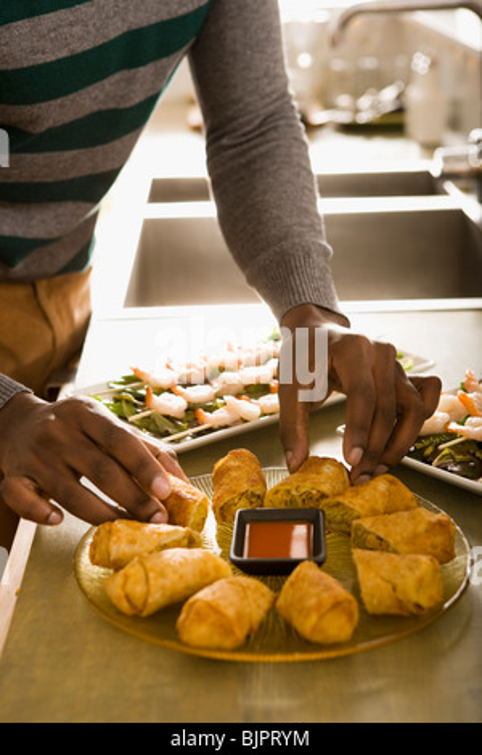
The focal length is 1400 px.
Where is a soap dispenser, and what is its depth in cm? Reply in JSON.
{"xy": [426, 102], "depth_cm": 292.3}
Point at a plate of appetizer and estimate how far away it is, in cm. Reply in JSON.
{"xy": [293, 603], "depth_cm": 107.6}
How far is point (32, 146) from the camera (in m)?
1.52
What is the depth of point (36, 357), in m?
1.71
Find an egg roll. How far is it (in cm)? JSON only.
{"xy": [163, 579], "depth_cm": 110.3}
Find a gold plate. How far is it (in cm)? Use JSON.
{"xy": [273, 625], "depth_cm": 109.0}
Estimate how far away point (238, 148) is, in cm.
162.4
